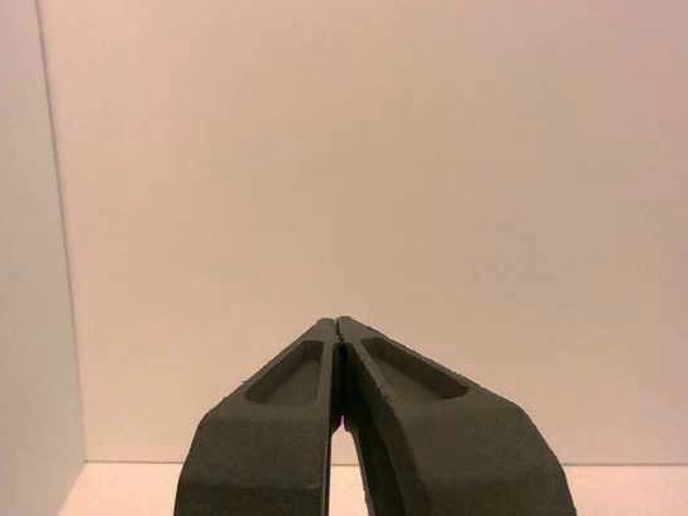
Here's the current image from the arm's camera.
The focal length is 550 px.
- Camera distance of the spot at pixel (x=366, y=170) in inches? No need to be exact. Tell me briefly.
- Close to 24 inches.
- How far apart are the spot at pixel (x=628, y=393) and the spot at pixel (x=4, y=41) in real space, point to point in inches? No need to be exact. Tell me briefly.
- ~31 inches
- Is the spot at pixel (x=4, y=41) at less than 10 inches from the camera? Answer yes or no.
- No.
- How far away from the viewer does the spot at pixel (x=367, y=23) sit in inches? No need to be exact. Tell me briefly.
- 22 inches or so.
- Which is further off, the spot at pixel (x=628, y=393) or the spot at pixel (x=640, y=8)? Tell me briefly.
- The farther one is the spot at pixel (x=628, y=393).
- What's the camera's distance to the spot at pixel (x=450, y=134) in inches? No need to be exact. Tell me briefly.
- That's 23 inches.
